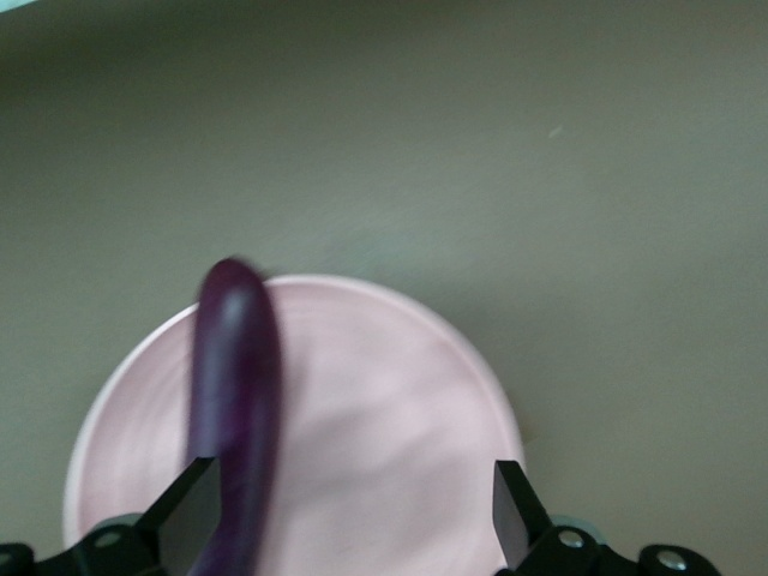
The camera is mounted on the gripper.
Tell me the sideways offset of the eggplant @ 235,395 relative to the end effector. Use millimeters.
left: 48

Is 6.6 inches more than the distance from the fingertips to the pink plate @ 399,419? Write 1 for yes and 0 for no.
1

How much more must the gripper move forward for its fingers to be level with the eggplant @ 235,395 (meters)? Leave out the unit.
0.016

